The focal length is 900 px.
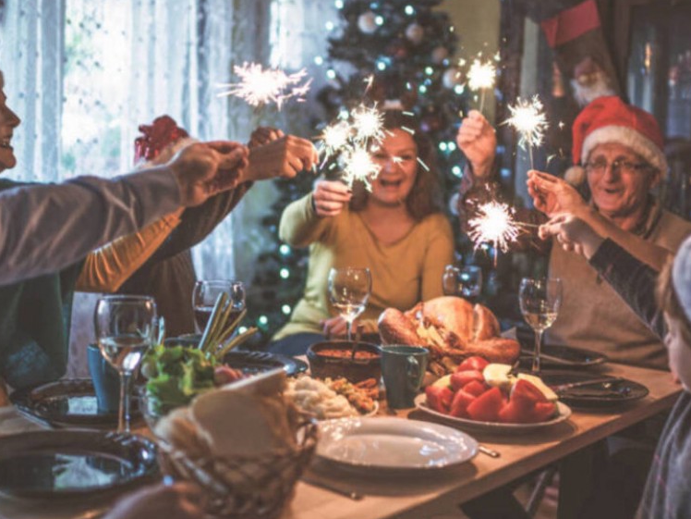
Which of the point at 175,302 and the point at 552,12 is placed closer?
the point at 175,302

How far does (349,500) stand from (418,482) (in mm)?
136

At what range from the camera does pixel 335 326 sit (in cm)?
294

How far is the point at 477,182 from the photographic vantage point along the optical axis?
2.95 meters

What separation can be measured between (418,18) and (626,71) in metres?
1.07

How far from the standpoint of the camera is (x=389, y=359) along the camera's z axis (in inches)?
70.3

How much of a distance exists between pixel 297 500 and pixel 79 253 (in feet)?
1.63

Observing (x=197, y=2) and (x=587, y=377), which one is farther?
(x=197, y=2)

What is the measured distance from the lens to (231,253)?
473 centimetres

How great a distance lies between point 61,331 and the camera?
2.17m

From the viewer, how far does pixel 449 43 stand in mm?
4673

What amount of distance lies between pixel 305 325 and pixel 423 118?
1.57 metres

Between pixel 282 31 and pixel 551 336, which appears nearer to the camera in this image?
pixel 551 336

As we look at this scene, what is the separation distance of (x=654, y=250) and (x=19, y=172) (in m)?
2.42

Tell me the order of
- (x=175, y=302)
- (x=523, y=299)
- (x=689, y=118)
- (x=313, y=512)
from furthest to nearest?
(x=689, y=118) → (x=175, y=302) → (x=523, y=299) → (x=313, y=512)

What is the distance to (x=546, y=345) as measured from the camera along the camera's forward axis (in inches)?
96.8

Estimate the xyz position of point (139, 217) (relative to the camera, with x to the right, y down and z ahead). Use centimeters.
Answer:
(-32, -7, 142)

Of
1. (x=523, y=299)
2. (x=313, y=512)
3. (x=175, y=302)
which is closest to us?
(x=313, y=512)

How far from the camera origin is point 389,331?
208 centimetres

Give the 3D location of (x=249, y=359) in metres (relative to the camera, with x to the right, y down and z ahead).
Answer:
(-0.21, 0.22, 2.01)

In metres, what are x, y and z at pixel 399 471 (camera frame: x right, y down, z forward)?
(0.08, 0.32, 1.35)

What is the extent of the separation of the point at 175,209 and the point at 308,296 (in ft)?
6.64

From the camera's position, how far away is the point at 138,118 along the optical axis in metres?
4.14
